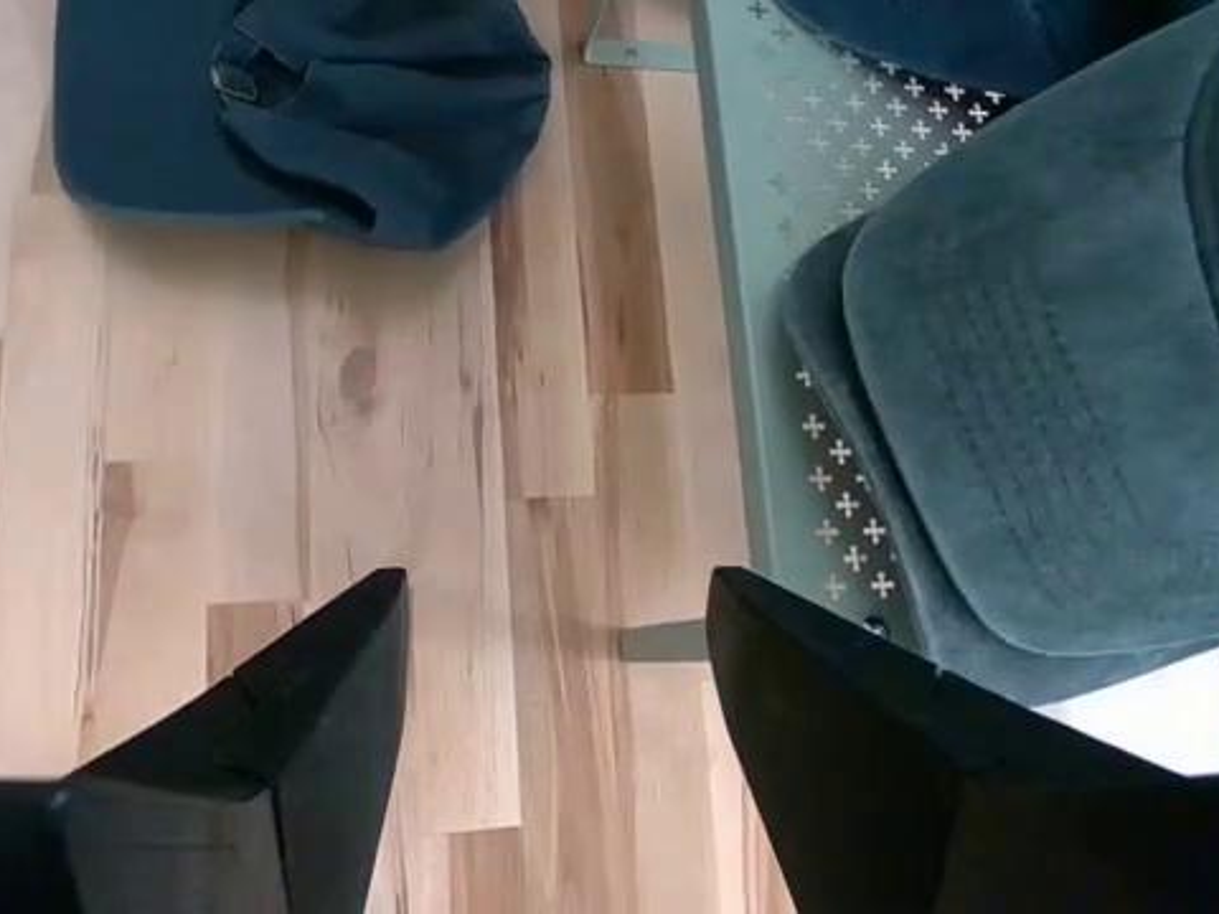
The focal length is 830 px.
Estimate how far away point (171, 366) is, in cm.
37.1
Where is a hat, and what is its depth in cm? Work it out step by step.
Position in the image: (339, 115)
Endpoints: (54, 124), (542, 124)
Span in the image = 542 − 54 = 488 px
Physical span ≈ 22.7 cm
Distance from the camera = focal length × physical span / span in the image = 830 × 22.7 / 488 = 38.6 cm
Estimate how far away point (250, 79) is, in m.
0.386
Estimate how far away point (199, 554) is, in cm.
35.7
